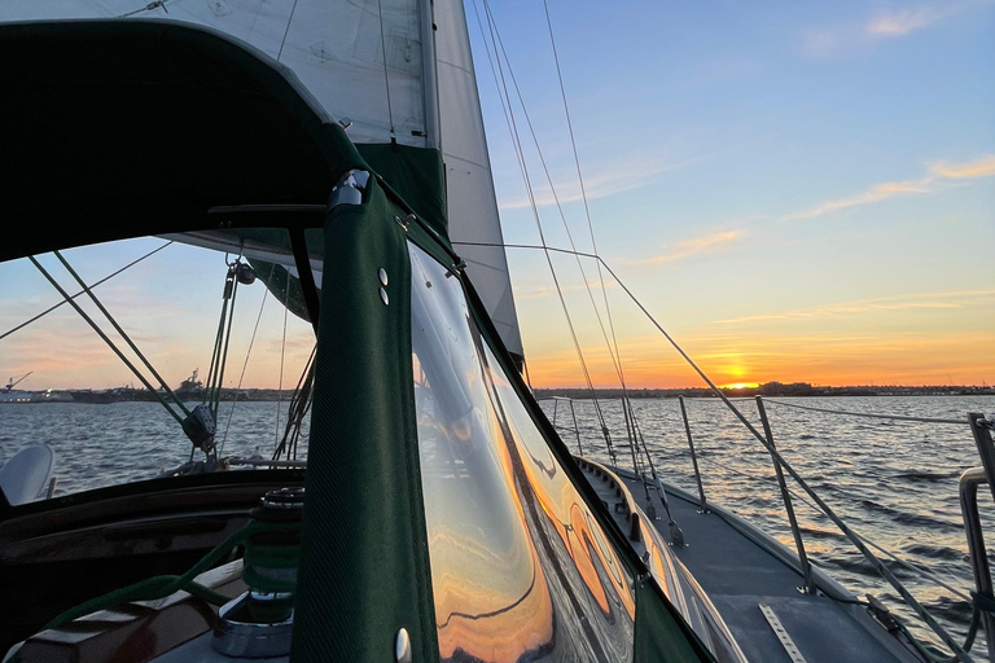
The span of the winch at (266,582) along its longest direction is 19.0 cm.
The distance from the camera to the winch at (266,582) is 74.9 cm.
